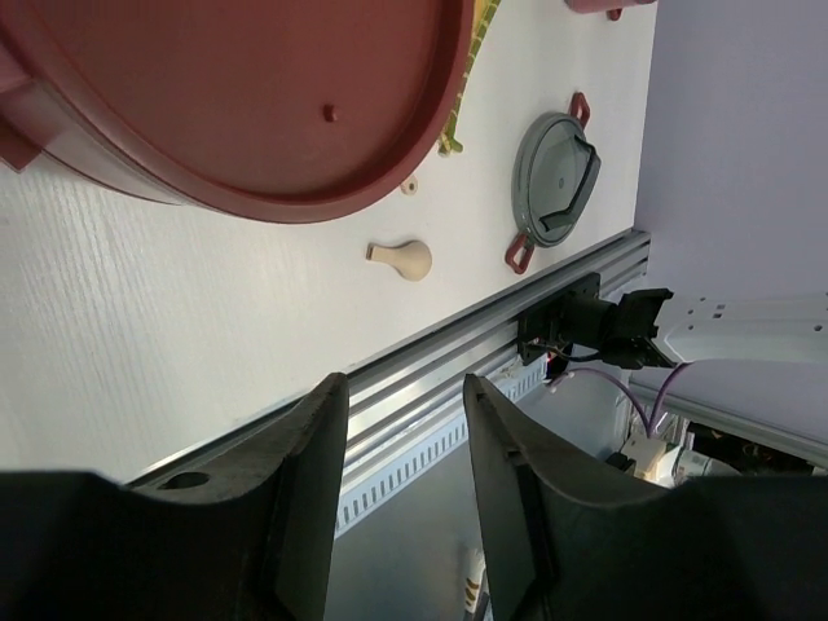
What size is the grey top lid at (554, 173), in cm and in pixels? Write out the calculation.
Physical size: about 14.2 cm
Endpoints: (531, 238), (574, 118)
Size in the image = sqrt((574 - 531)^2 + (238 - 118)^2) = 127 px
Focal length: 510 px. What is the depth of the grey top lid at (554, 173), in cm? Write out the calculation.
Distance from the camera = focal length * physical size / size in the image = 510 * 14.2 / 127 = 57.0 cm
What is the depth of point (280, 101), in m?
0.141
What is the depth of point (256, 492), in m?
0.064
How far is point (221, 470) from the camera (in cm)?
7.5
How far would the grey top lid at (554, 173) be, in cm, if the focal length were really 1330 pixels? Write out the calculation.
Distance from the camera = focal length * physical size / size in the image = 1330 * 14.2 / 127 = 148.7 cm
